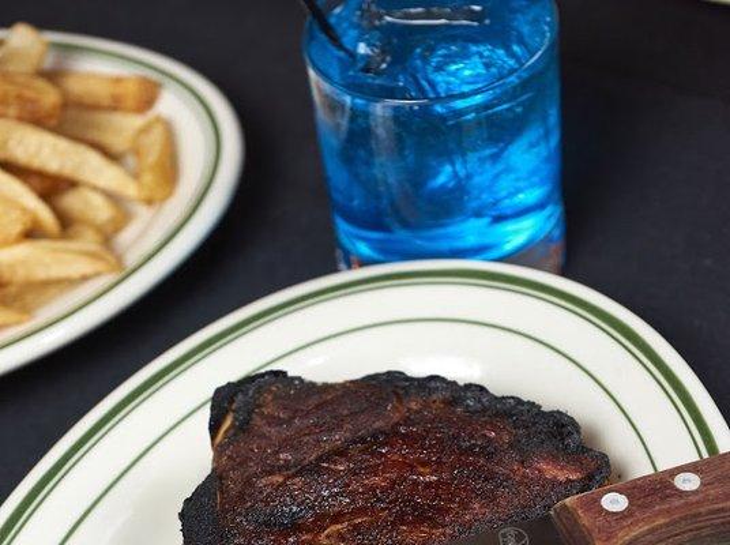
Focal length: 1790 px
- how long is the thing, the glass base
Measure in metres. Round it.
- 0.07 metres
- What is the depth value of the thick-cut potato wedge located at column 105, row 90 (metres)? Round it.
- 0.65 metres
